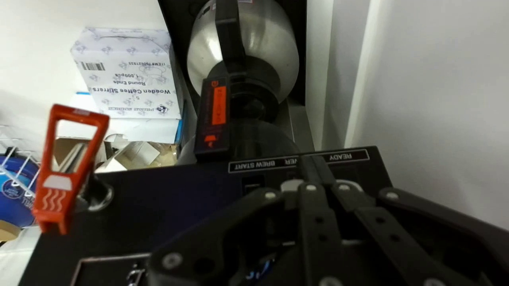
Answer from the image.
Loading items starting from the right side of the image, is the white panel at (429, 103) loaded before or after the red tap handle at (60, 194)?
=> before
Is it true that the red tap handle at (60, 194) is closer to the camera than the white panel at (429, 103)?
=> yes
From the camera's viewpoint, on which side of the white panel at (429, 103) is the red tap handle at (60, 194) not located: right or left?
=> right
